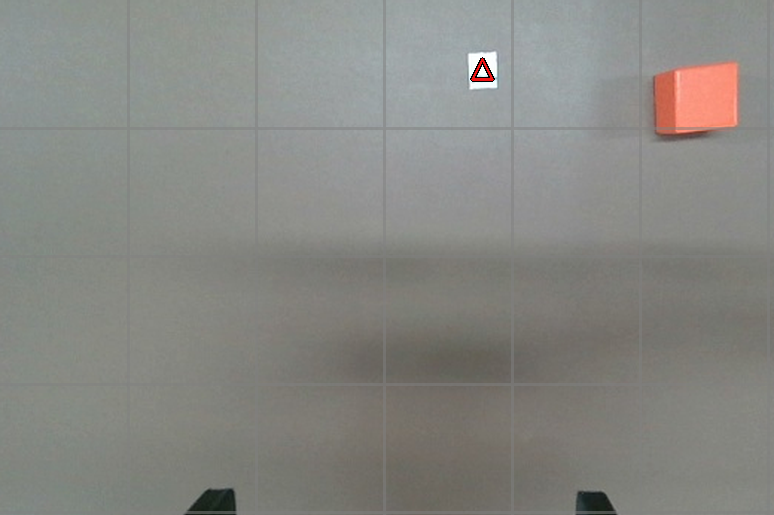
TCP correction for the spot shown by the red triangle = right: 4 cm / up: 22 cm
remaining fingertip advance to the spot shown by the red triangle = 34 cm
